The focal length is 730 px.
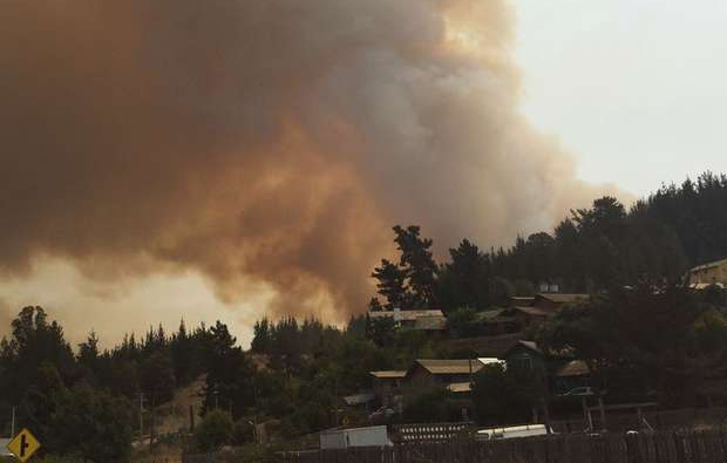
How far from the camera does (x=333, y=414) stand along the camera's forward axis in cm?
7332

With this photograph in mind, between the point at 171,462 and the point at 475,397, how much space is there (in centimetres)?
2870

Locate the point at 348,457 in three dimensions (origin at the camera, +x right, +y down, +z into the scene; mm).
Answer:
(-567, 8745, 28280)

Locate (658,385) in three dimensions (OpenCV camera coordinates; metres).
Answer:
(23.31, 12.15, 58.10)

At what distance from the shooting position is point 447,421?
65.9 m

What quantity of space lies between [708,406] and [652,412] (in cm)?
572

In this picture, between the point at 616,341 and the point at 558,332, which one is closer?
the point at 616,341

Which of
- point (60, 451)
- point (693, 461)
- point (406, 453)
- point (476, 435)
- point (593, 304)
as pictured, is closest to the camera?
point (693, 461)

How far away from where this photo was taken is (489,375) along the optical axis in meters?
62.9

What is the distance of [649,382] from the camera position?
58.4 m

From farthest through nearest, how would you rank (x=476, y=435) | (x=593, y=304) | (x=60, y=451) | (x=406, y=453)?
(x=593, y=304), (x=60, y=451), (x=476, y=435), (x=406, y=453)

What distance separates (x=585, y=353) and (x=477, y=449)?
46.1 metres

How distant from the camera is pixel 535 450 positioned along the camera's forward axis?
75.2 ft

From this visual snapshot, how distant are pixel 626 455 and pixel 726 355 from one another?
1828 inches

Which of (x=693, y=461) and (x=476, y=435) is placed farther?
(x=476, y=435)

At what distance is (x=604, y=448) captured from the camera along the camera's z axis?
70.7 ft

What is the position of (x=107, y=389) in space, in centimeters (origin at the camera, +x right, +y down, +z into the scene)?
(-2476, 1530, 7063)

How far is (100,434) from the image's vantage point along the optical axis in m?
57.2

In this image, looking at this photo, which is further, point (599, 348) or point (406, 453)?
point (599, 348)

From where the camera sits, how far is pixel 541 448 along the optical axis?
22.9 meters

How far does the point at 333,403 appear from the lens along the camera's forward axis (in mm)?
75949

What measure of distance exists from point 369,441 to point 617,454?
738 inches

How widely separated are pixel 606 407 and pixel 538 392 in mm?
6403
